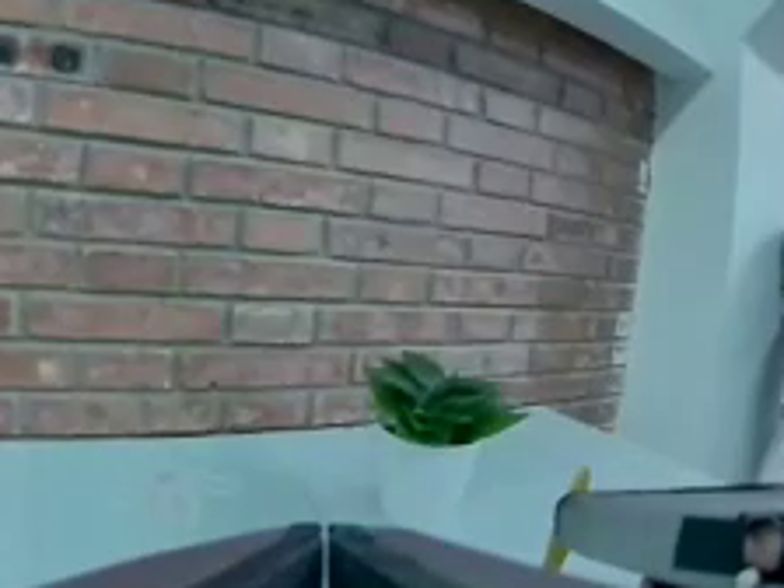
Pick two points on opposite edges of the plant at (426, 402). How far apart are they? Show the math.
True size ≈ 13.0 cm
Opposite edges: (373, 381), (499, 431)
Size in pixels = sqrt((499 - 373)^2 + (431 - 381)^2) = 136 px
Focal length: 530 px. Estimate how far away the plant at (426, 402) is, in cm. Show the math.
Depth = focal length * true size / size in pixels = 530 * 13.0 / 136 = 50.7 cm
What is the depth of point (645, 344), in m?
0.99
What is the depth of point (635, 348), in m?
1.01
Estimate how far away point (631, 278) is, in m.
1.00
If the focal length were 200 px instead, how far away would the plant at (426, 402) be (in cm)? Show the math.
Depth = focal length * true size / size in pixels = 200 * 13.0 / 136 = 19.1 cm
